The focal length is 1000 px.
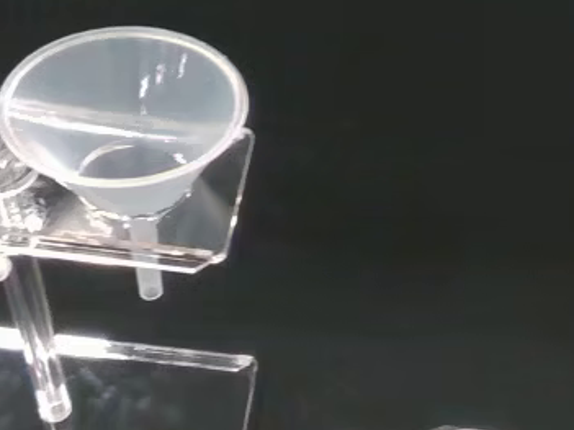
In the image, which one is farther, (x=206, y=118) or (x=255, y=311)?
(x=255, y=311)

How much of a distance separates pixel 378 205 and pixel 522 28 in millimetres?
239

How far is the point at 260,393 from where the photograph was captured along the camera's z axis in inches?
21.63

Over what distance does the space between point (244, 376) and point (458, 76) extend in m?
0.32

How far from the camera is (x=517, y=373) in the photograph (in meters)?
0.56

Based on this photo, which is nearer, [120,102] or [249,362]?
[120,102]

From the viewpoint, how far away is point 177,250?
1.247ft

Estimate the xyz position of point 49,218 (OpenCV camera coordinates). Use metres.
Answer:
(-0.090, 0.001, 0.392)

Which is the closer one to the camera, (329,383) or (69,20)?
(329,383)

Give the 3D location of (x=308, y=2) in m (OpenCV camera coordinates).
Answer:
(0.017, -0.171, 0.804)

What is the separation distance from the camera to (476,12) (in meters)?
0.80

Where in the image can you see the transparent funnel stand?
[48,386]

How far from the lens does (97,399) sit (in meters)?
0.54

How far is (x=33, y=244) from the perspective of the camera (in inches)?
15.26

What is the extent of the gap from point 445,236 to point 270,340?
13.9 centimetres

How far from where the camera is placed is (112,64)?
0.41m

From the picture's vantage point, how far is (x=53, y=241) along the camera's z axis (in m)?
0.39

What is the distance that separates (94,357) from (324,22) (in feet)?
1.16
